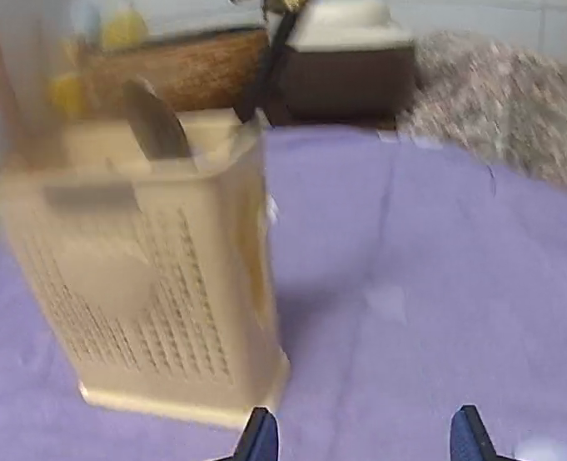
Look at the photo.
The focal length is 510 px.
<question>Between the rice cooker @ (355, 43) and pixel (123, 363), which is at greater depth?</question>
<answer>rice cooker @ (355, 43)</answer>
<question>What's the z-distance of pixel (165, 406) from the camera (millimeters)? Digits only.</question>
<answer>287</answer>
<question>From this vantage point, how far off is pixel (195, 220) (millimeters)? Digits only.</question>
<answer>209</answer>
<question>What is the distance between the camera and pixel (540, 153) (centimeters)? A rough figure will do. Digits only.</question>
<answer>76</answer>
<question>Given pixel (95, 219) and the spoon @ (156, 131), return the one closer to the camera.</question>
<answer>pixel (95, 219)</answer>
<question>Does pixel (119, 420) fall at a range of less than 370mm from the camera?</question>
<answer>Yes</answer>
